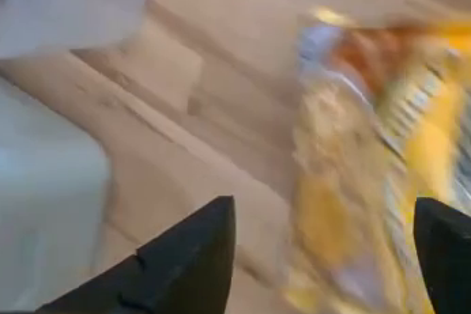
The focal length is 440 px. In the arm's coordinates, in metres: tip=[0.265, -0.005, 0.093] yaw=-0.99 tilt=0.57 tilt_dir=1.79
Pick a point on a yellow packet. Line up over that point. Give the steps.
Yellow packet: pixel (452, 162)
Going straight down, the gripper lands at: (397, 168)
Offset right in the image: about 0.018 m
Offset up in the image: about 0.004 m
Image right, in the arm's axes = (cos(yaw), sin(yaw)) = (cos(-0.99), sin(-0.99)) = (0.549, -0.836)
Image up, in the arm's axes = (-sin(yaw), cos(yaw)) = (0.836, 0.549)
Move = offset right * image right + offset up * image up = 0.018 * (0.549, -0.836) + 0.004 * (0.836, 0.549) = (0.013, -0.013) m
Target = tip + move = (0.265, -0.005) + (0.013, -0.013) = (0.278, -0.018) m
Distance to move = sqrt(0.013^2 + (-0.013)^2) = 0.018 m
Lined up already (within 0.02 m)? 0.018 < 0.02, so yes
